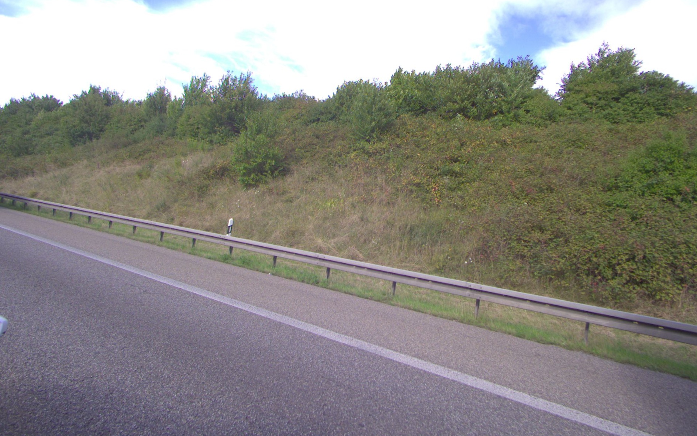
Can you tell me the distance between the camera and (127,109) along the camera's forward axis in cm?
4854

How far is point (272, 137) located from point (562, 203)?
1648cm

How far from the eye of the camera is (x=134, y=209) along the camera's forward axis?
21.5 metres

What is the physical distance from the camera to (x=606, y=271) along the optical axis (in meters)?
9.53

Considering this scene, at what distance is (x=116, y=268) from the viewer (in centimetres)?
778

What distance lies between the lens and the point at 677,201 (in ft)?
34.5

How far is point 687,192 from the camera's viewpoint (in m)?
10.5

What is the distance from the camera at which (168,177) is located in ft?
84.7

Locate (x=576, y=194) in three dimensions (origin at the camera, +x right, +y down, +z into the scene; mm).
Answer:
(7676, -776, 12259)

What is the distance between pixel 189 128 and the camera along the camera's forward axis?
37.4 m

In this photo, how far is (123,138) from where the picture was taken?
37.8 metres

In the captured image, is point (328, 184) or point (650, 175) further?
point (328, 184)

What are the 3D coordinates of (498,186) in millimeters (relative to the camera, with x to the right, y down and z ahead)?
(5967, -1195, 14522)

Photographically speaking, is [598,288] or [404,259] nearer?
[598,288]

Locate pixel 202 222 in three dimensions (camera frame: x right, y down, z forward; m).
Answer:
(-7.37, 0.20, 18.34)

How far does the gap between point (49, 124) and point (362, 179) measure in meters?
57.6

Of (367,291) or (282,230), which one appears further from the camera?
(282,230)

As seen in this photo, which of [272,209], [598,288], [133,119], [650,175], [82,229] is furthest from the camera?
[133,119]

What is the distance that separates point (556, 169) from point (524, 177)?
119 centimetres

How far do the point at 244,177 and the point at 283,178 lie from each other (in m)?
3.41

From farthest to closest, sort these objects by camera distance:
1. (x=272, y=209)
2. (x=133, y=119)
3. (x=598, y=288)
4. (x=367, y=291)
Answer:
(x=133, y=119), (x=272, y=209), (x=598, y=288), (x=367, y=291)

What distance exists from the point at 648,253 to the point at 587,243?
1333mm

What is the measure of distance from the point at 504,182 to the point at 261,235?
34.6ft
